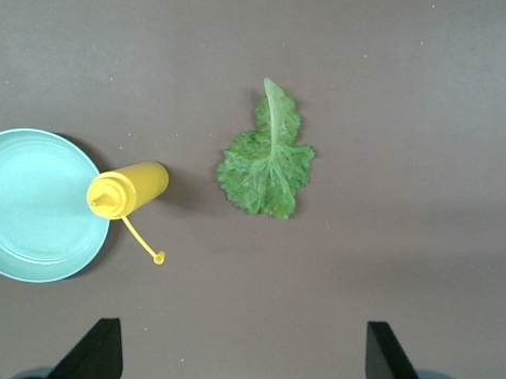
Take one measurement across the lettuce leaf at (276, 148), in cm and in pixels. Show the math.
Actual size ≈ 13.9 cm
Edges: (243, 208), (297, 114)
Size in pixels = √((297 - 243)² + (208 - 114)²) = 108 px
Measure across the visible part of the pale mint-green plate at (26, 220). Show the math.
Actual size ≈ 19.8 cm
Edges: (11, 129), (45, 281)
Size in pixels = √((45 - 11)² + (281 - 129)²) = 156 px
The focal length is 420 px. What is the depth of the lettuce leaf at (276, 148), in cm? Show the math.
Depth = focal length · actual size / size in pixels = 420 · 13.9 / 108 = 54.1 cm
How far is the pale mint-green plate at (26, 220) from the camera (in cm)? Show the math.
Depth = focal length · actual size / size in pixels = 420 · 19.8 / 156 = 53.3 cm
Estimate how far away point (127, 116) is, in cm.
53.1
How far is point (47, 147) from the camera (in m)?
0.53
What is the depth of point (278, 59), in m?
0.52
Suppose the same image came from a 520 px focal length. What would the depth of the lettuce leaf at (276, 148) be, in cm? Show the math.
Depth = focal length · actual size / size in pixels = 520 · 13.9 / 108 = 66.9 cm
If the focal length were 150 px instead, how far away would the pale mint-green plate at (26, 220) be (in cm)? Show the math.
Depth = focal length · actual size / size in pixels = 150 · 19.8 / 156 = 19.0 cm
